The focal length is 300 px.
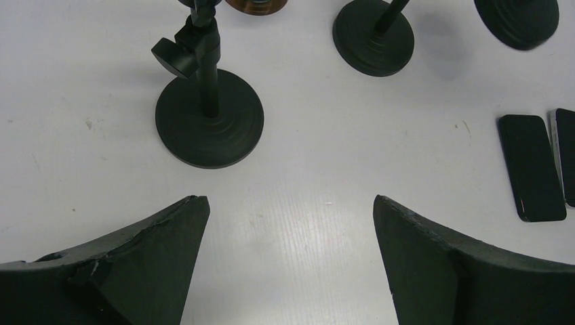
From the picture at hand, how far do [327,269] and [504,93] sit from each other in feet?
1.197

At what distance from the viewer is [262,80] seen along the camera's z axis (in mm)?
347

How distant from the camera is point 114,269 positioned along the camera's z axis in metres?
0.074

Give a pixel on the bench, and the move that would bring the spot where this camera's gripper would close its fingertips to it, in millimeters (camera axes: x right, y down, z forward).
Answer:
(305, 169), offset (17, -14, 183)

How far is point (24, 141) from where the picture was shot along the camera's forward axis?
0.917 feet

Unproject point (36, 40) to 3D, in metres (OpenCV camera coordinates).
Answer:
(-0.268, -0.131, 0.305)

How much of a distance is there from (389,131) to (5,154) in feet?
1.323

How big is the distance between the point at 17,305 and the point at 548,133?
1.862 ft

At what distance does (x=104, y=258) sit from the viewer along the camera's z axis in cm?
7.1

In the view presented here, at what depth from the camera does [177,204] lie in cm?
12.5

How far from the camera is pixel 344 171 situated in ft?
1.119

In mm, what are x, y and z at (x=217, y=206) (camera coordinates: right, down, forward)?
(-76, 42, 302)

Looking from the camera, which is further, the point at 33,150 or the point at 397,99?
the point at 397,99

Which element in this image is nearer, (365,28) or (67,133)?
(67,133)

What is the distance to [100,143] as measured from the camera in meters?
0.293

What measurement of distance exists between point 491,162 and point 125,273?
1.447 ft

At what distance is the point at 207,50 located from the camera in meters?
0.188

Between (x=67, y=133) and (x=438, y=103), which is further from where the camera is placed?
(x=438, y=103)
